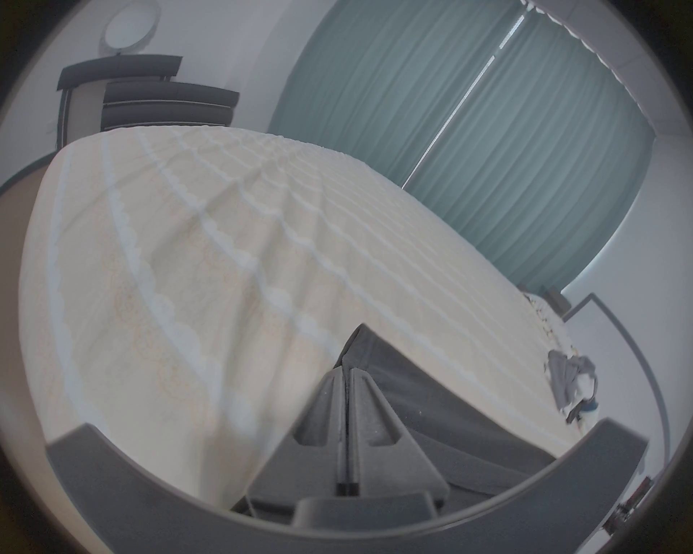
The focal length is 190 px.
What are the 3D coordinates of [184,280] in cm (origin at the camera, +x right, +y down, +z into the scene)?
(-11.5, 0.2, 10.9)

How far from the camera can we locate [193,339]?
0.090 meters

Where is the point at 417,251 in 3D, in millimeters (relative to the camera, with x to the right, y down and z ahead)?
(150, -53, 372)

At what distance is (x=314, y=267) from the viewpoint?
0.605ft

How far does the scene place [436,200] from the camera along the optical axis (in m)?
1.345

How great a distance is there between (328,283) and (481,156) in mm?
1622

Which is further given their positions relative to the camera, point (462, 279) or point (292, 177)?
point (462, 279)

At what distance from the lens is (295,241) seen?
0.651 ft

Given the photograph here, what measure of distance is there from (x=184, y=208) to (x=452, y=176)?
1616mm

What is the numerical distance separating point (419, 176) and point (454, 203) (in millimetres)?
349

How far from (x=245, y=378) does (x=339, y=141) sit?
6.156ft

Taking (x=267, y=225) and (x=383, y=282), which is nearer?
(x=267, y=225)

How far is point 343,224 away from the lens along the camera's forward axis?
0.942 feet

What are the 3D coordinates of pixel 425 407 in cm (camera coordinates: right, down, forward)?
(6.4, 10.3, 12.3)

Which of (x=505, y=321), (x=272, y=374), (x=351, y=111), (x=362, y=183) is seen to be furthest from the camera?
(x=351, y=111)

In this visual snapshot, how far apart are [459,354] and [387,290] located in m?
0.124

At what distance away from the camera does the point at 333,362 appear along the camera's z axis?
0.126 m

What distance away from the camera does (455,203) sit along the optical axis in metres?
1.287

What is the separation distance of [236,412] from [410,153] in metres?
1.694

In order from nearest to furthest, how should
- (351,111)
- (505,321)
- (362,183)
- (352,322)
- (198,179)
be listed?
(352,322)
(198,179)
(505,321)
(362,183)
(351,111)

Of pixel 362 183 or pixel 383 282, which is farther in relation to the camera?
pixel 362 183

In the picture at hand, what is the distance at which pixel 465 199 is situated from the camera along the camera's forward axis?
124.1cm

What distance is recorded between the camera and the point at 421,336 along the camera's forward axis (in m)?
0.193
